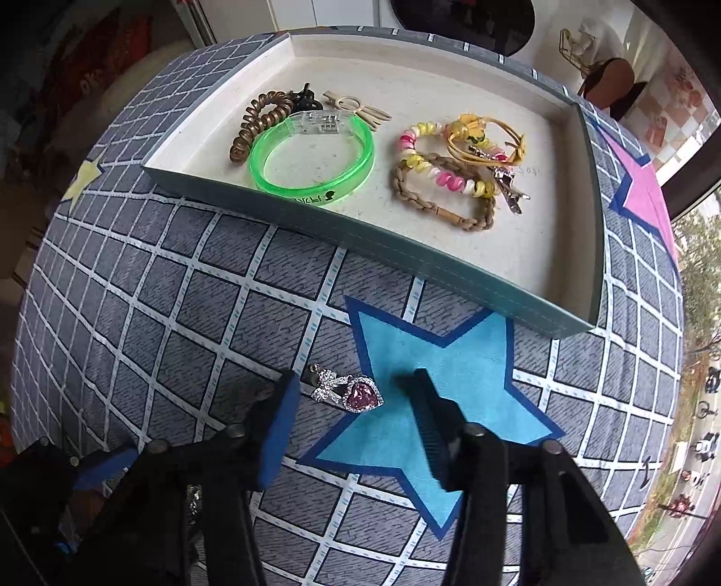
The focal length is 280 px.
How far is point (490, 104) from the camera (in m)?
0.16
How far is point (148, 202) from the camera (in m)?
0.17
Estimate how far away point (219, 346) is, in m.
0.14
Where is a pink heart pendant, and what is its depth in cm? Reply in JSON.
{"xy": [349, 392], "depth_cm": 11.9}
